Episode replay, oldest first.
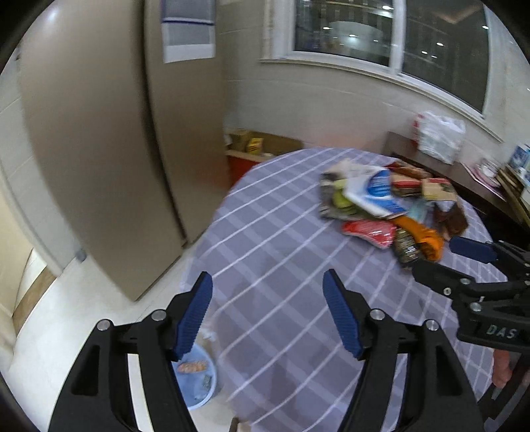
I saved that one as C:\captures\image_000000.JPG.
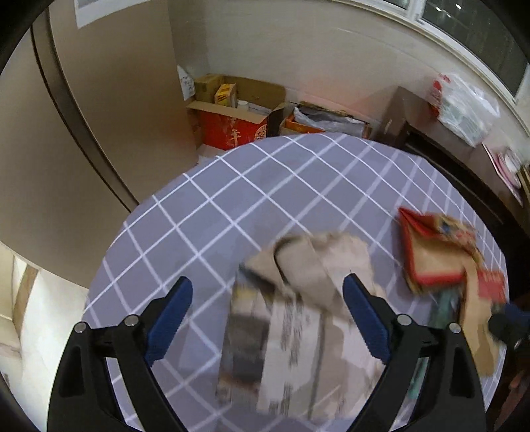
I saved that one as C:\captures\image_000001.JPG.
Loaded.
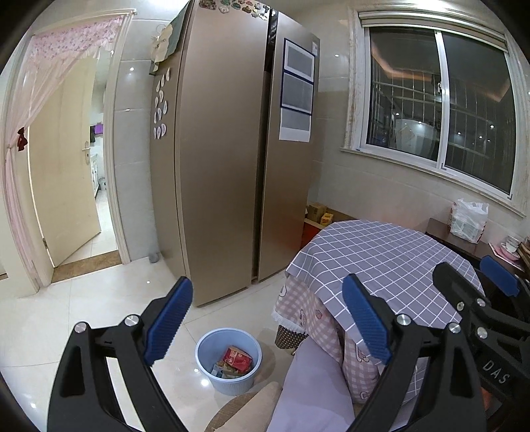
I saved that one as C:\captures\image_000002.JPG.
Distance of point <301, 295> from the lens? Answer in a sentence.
I'd estimate 540 millimetres.

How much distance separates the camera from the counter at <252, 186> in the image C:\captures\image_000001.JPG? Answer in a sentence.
It's roughly 181 millimetres from the lens.

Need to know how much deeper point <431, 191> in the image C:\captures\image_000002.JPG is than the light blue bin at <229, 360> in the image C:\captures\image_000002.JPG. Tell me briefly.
Just about 341 millimetres.

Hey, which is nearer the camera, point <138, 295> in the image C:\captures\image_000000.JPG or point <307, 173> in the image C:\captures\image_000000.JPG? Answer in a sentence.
Point <307, 173> in the image C:\captures\image_000000.JPG is closer.

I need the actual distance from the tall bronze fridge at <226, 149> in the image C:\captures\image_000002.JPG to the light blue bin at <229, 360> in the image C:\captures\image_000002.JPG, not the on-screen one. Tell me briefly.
About 923 millimetres.

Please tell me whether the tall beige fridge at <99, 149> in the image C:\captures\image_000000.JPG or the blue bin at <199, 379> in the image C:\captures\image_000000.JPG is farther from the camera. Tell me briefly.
Looks like the blue bin.

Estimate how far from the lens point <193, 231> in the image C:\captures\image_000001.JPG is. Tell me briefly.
157 millimetres from the camera.

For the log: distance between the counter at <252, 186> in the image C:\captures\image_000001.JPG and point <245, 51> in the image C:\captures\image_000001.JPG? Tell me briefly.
About 1029 millimetres apart.

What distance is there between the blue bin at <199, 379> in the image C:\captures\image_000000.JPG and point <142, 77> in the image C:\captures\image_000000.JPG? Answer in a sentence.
It comes to 1134 millimetres.

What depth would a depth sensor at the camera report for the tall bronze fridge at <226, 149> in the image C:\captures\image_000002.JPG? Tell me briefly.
Roughly 870 millimetres.

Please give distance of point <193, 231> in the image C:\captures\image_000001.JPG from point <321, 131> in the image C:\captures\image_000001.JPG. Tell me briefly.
Approximately 780 millimetres.

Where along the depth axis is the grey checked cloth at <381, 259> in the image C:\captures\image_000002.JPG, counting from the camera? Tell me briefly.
Close to 455 millimetres.

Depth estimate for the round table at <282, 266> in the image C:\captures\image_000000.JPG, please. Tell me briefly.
Around 209 millimetres.

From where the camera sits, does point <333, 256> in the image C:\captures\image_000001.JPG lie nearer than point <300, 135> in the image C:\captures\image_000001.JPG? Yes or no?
yes

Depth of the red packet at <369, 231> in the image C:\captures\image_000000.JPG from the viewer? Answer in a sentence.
Its depth is about 224 millimetres.

